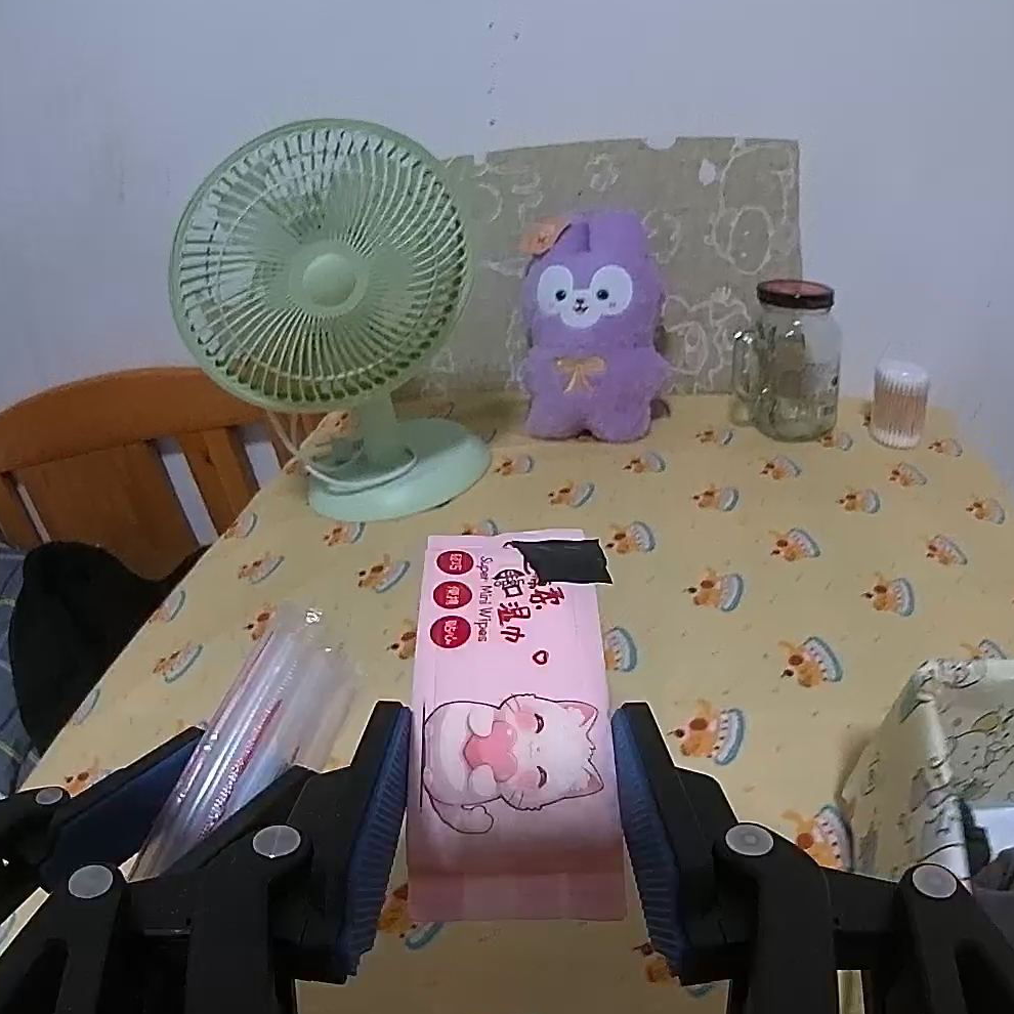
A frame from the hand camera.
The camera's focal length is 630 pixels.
Query: Find a purple plush toy and give the pixel.
Result: (x=595, y=329)
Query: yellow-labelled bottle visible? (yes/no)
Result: no
Query: Where in the image do you see a green desk fan, and how far from the camera (in inches)?
Result: (x=327, y=319), 15.2 in
Query: Give a pixel on a cartoon cat, and its distance along the optical axis in inches.
Result: (x=511, y=728), 4.7 in
